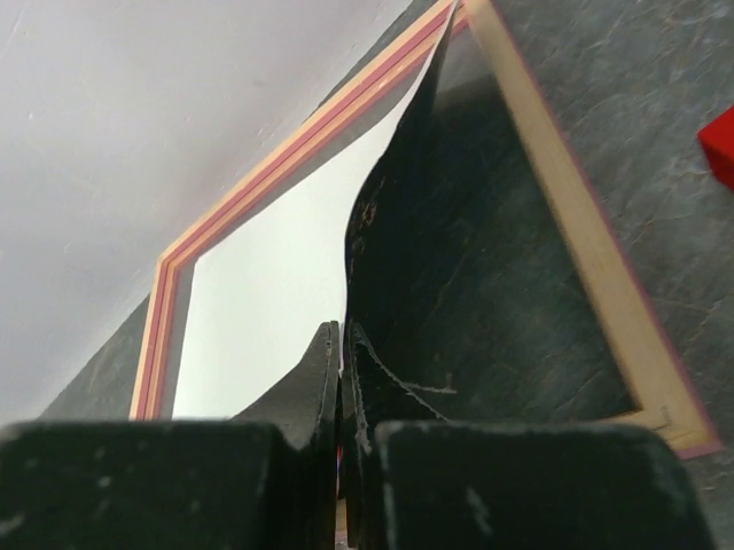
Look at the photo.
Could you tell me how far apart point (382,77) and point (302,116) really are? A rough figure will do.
13 cm
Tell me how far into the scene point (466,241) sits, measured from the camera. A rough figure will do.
29 cm
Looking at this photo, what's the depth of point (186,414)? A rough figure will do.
42 cm
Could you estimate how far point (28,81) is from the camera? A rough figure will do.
43 cm
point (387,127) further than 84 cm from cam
Nope
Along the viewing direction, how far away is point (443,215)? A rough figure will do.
31 cm
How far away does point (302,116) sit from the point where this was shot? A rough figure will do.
51 cm
